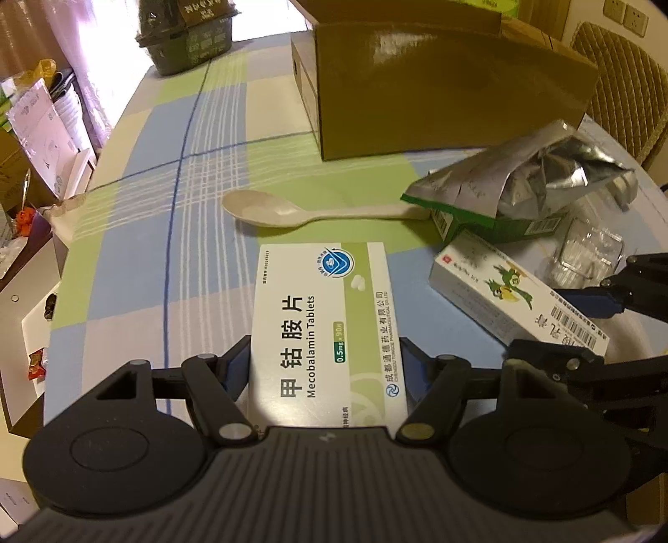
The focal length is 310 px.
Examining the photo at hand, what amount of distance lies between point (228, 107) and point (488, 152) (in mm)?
316

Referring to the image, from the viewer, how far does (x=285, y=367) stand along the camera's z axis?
0.400ft

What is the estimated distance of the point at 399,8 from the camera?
0.303 meters

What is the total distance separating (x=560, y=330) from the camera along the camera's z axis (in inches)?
5.47

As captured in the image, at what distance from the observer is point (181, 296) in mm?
194

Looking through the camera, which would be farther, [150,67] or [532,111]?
[150,67]

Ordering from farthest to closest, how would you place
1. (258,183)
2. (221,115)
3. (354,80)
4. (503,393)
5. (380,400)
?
(221,115), (258,183), (354,80), (380,400), (503,393)

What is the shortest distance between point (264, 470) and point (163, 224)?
0.771ft

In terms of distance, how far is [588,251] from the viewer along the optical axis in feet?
0.569

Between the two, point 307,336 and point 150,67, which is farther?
point 150,67

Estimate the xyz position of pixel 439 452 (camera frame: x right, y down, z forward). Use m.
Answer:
(0.024, 0.039, 0.053)

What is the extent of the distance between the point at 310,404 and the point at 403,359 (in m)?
0.042

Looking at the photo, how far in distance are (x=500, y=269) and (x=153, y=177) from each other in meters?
0.311

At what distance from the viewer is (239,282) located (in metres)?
0.200

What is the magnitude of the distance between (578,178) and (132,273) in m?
0.333

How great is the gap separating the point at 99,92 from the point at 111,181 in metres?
1.402

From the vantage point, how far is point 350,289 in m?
0.138

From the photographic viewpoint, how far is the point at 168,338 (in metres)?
0.177

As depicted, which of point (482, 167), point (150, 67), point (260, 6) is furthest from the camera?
point (260, 6)

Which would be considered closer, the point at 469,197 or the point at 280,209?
the point at 469,197

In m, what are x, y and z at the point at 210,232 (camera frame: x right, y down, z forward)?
(-0.090, -0.024, 0.225)

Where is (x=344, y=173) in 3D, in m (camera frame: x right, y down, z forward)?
(0.015, -0.078, 0.259)

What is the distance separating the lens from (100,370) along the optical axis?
0.533ft
